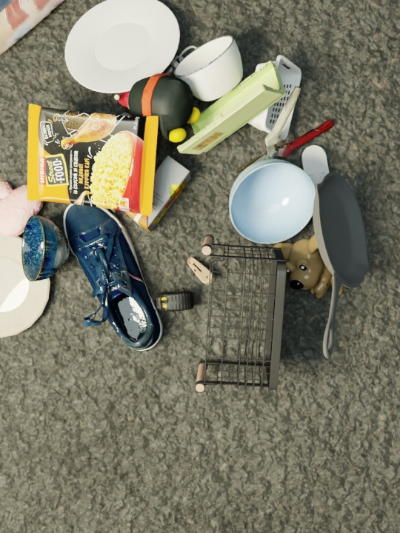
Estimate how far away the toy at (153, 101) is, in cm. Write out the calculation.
Edge pixels: (121, 92), (185, 138)
True size: about 13.1 cm
Size in pixels = sqrt((185 - 121)^2 + (138 - 92)^2) = 79 px
Focal length: about 680 px
Depth = focal length * true size / size in pixels = 680 * 13.1 / 79 = 112.8 cm
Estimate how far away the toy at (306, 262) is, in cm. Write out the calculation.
Edge pixels: (294, 241), (319, 298)
True size: about 10.6 cm
Size in pixels = sqrt((319 - 294)^2 + (298 - 241)^2) = 62 px
Depth = focal length * true size / size in pixels = 680 * 10.6 / 62 = 116.3 cm
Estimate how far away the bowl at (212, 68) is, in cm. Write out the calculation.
Edge pixels: (180, 78), (233, 38)
True size: about 11.3 cm
Size in pixels = sqrt((233 - 180)^2 + (78 - 38)^2) = 66 px
Depth = focal length * true size / size in pixels = 680 * 11.3 / 66 = 116.4 cm
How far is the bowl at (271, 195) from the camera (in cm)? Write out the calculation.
Edge pixels: (228, 201), (314, 201)
True size: about 14.6 cm
Size in pixels = 314 - 228 = 86 px
Depth = focal length * true size / size in pixels = 680 * 14.6 / 86 = 115.4 cm
